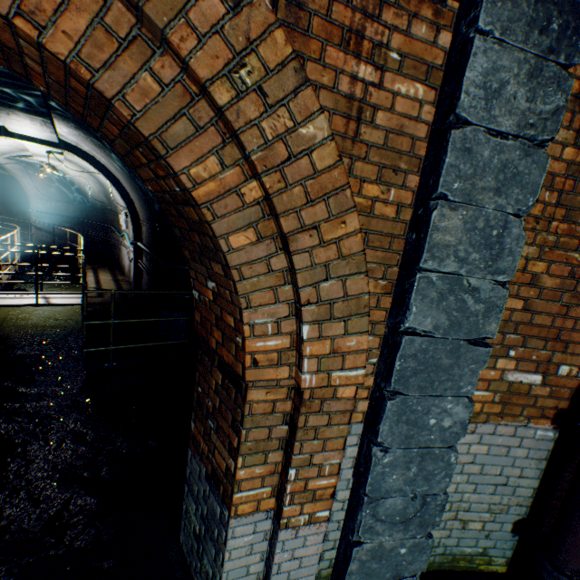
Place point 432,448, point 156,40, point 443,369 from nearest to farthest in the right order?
point 156,40 → point 443,369 → point 432,448

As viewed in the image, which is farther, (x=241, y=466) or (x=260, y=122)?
(x=241, y=466)

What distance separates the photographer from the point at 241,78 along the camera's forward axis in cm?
116

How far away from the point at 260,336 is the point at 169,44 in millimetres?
1333

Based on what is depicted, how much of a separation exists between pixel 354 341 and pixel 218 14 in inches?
62.0

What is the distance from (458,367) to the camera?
1.84m

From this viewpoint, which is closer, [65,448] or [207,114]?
[207,114]

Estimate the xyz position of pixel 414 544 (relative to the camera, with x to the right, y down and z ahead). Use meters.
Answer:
(0.92, 1.87, 2.13)

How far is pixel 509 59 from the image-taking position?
1.46 m

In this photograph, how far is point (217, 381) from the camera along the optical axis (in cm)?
208

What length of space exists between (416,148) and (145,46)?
4.57ft

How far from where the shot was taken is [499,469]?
7.73 feet

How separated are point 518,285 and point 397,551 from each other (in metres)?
2.10

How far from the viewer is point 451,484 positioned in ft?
7.66

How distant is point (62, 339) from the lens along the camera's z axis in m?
7.46

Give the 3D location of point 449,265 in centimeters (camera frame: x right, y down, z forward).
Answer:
(91, -14, 166)

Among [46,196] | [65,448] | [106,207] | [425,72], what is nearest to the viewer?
[425,72]

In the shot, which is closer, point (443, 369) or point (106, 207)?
point (443, 369)

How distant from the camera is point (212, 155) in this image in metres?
1.32

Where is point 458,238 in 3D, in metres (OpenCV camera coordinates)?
(0.95, -0.29, 1.63)

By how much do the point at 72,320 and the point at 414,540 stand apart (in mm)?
9994

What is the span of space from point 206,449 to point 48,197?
55.0ft

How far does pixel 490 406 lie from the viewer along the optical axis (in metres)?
2.22
